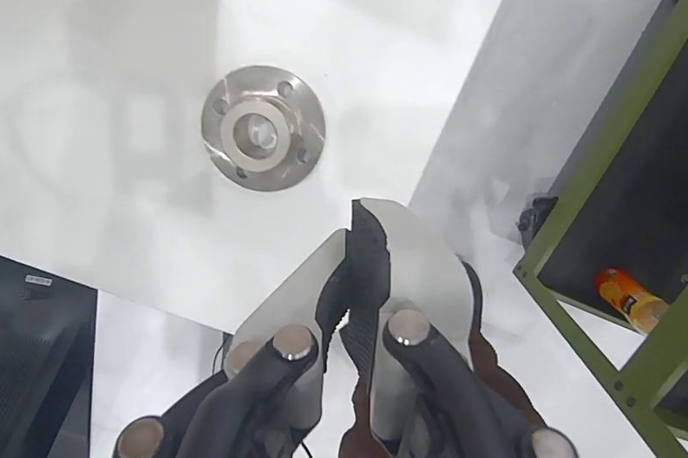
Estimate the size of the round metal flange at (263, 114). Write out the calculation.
Real span: about 5.5 cm
Edges: (263, 66), (263, 191)
Span in pixels = 191 - 66 = 125 px
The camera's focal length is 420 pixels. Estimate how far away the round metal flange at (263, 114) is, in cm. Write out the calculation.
Distance = focal length * real span / span in pixels = 420 * 5.5 / 125 = 18.5 cm
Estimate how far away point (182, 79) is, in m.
0.18
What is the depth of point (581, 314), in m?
0.86
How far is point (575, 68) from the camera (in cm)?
73.9
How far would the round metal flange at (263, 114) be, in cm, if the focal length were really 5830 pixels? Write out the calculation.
Distance = focal length * real span / span in pixels = 5830 * 5.5 / 125 = 256.5 cm
